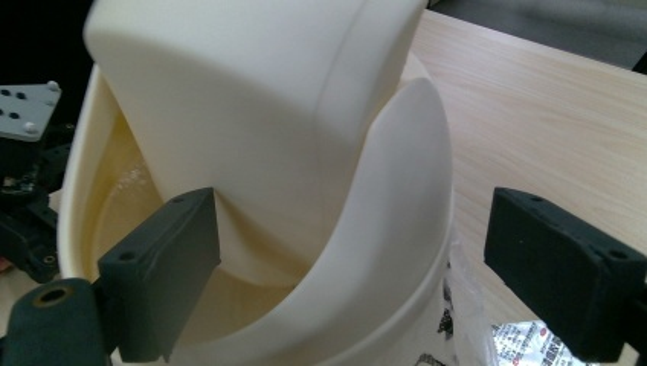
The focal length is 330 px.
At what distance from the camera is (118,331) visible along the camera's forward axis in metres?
0.061

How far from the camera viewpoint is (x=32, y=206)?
22.2 centimetres

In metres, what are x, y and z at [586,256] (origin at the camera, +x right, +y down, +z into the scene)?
(0.052, 0.015, 0.065)

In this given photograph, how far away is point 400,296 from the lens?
0.083m

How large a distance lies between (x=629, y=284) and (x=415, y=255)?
4.0 centimetres

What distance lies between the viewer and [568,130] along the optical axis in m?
0.289

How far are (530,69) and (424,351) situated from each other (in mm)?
349

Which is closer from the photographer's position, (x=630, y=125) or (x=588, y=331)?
(x=588, y=331)

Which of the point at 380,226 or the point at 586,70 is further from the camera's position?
the point at 586,70

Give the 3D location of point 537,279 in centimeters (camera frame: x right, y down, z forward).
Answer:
(5.1, 2.3, 7.8)

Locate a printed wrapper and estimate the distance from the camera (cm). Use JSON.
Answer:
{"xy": [511, 336], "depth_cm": 19.0}

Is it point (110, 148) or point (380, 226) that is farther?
point (110, 148)

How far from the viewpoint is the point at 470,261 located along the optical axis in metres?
0.229

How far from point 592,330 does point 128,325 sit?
0.090 metres

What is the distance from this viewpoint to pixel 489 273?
0.221 meters

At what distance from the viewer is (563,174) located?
0.856 feet

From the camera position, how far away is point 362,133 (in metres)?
0.075
